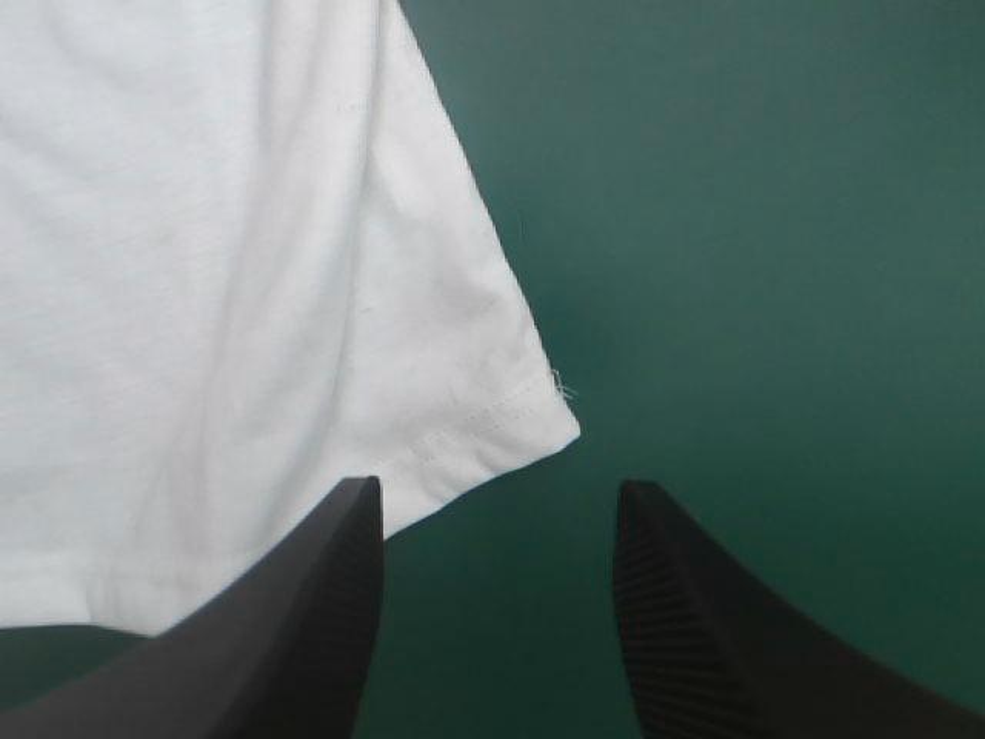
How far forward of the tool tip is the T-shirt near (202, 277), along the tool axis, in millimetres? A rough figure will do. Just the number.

110

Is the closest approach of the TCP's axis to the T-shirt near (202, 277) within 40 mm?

no

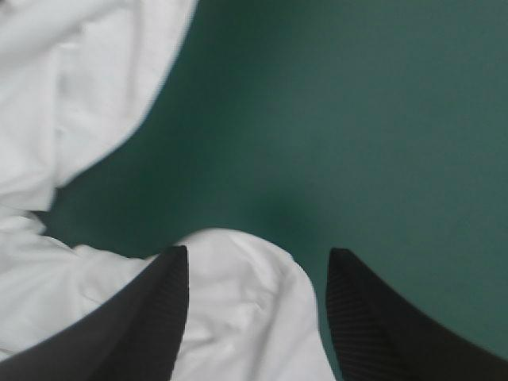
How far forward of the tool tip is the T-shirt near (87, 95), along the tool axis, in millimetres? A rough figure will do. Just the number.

212

